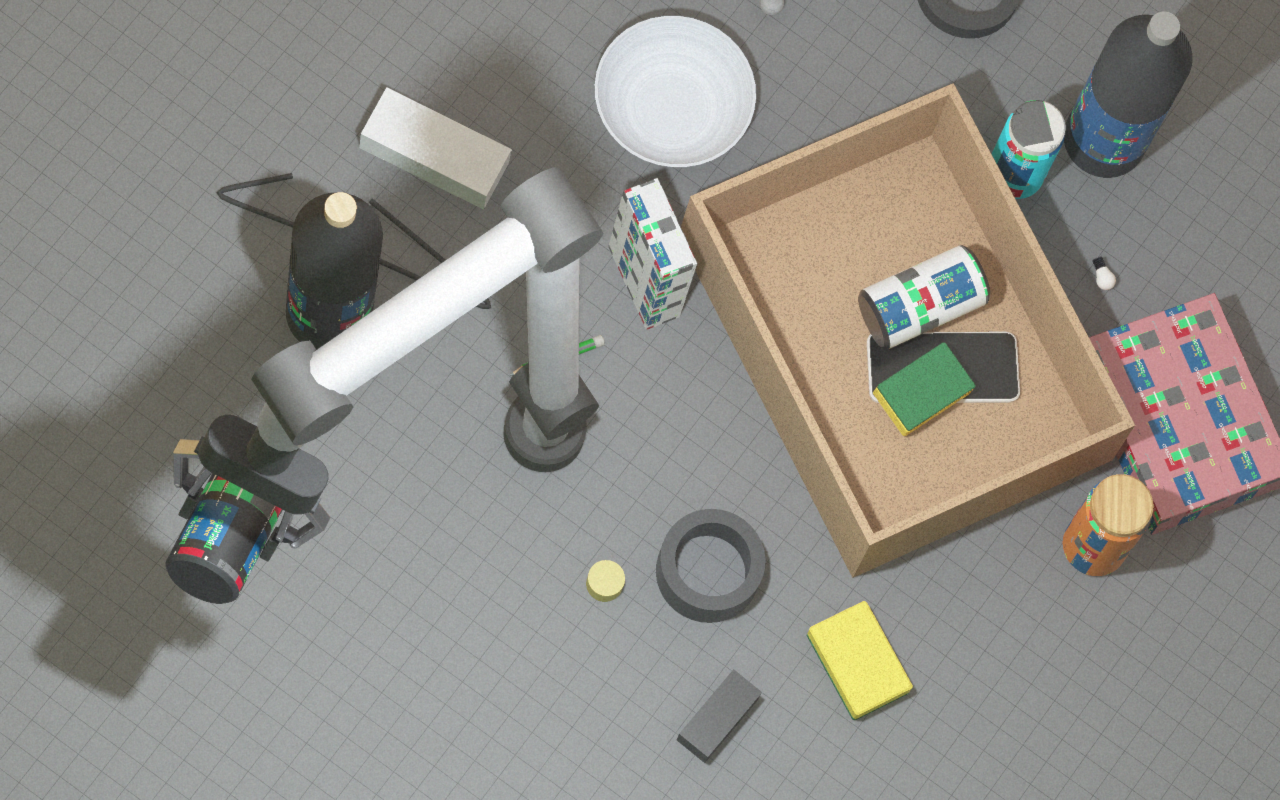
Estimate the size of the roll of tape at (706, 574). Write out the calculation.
Actual span ≈ 11.3 cm
Endpoints: (688, 617), (732, 513)
Span in pixels = √((732 - 688)² + (617 - 513)²) = 113 px
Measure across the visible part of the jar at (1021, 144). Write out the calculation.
Actual span ≈ 6.0 cm
Endpoints: (1001, 134), (1053, 161)
Span in pixels = √((1053 - 1001)² + (161 - 134)²) = 59 px
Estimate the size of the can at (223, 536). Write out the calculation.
Actual span ≈ 10.8 cm
Endpoints: (193, 595), (247, 491)
Span in pixels = √((247 - 193)² + (595 - 491)²) = 117 px
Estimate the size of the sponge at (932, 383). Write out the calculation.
Actual span ≈ 9.2 cm
Endpoints: (887, 413), (960, 365)
Span in pixels = √((960 - 887)² + (413 - 365)²) = 87 px
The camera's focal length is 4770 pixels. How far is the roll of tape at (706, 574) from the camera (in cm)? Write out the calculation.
Distance = focal length × actual span / span in pixels = 4770 × 11.3 / 113 = 477.0 cm
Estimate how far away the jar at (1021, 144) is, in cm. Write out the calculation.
Distance = focal length × actual span / span in pixels = 4770 × 6.0 / 59 = 485.1 cm
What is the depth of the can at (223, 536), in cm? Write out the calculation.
Distance = focal length × actual span / span in pixels = 4770 × 10.8 / 117 = 440.3 cm
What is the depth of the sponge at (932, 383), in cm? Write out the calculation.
Distance = focal length × actual span / span in pixels = 4770 × 9.2 / 87 = 504.4 cm
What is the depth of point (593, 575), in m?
4.752
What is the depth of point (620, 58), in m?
4.919
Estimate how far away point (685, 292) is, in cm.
479.1
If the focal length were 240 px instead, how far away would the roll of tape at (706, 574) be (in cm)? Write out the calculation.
Distance = focal length × actual span / span in pixels = 240 × 11.3 / 113 = 24.0 cm
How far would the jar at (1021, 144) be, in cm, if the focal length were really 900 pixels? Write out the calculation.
Distance = focal length × actual span / span in pixels = 900 × 6.0 / 59 = 91.5 cm
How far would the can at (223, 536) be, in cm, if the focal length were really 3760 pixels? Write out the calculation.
Distance = focal length × actual span / span in pixels = 3760 × 10.8 / 117 = 347.1 cm
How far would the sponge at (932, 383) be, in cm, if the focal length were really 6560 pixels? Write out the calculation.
Distance = focal length × actual span / span in pixels = 6560 × 9.2 / 87 = 693.7 cm
